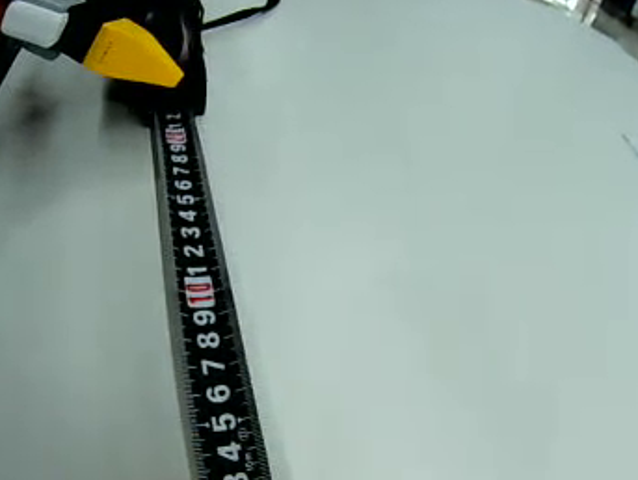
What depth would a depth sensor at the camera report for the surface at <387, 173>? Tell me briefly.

20.6 centimetres.

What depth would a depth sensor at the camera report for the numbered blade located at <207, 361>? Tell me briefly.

11.7 centimetres.

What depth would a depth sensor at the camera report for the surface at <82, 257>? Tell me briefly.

16.0 centimetres.

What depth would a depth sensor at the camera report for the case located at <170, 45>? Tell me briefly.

18.4 centimetres.

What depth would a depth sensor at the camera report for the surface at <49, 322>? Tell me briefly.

14.0 centimetres.

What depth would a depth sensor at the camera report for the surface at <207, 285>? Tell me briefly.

13.5 centimetres.

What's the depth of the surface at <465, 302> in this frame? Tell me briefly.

Roughly 16.9 centimetres from the viewpoint.

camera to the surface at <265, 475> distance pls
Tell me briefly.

9.9 centimetres from the camera.

